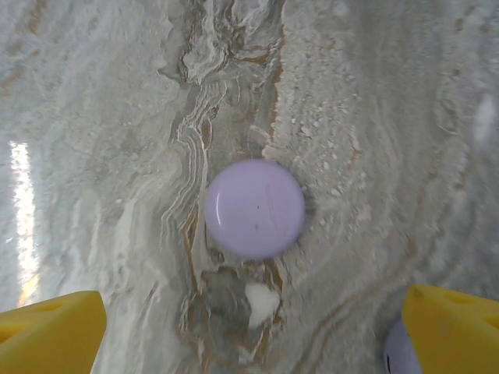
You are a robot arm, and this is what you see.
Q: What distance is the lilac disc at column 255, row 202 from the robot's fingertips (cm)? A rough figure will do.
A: 6 cm.
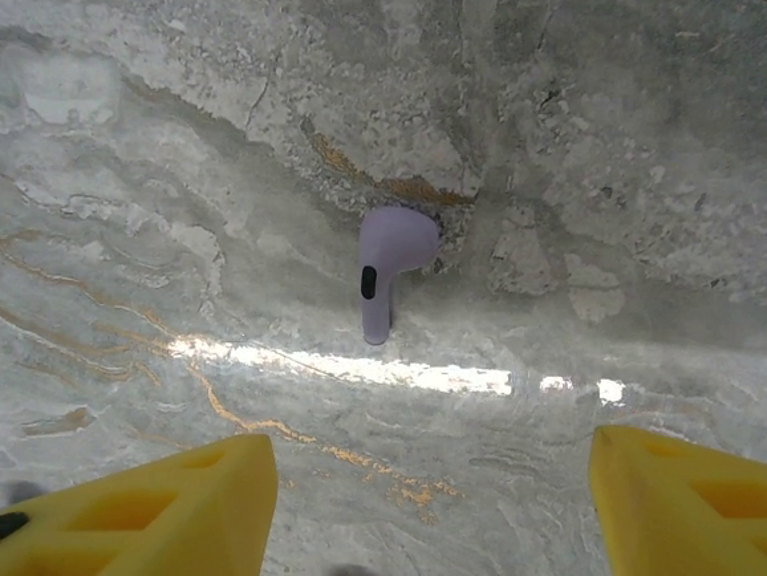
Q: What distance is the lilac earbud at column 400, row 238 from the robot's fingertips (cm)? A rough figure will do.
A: 4 cm.
